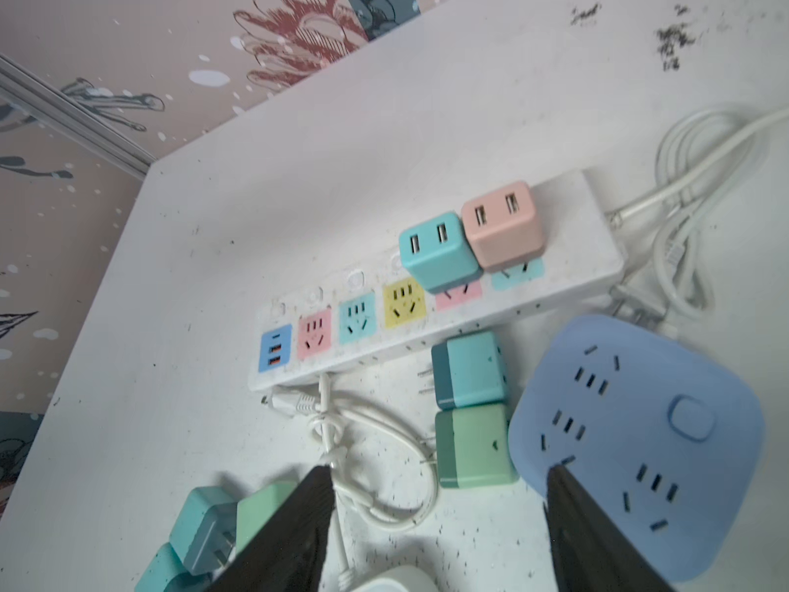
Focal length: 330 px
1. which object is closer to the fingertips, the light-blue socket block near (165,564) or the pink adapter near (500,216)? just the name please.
The pink adapter
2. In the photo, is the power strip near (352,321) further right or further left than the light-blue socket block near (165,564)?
Right
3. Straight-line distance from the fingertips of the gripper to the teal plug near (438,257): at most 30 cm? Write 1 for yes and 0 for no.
1
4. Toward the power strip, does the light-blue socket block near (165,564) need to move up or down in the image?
Up
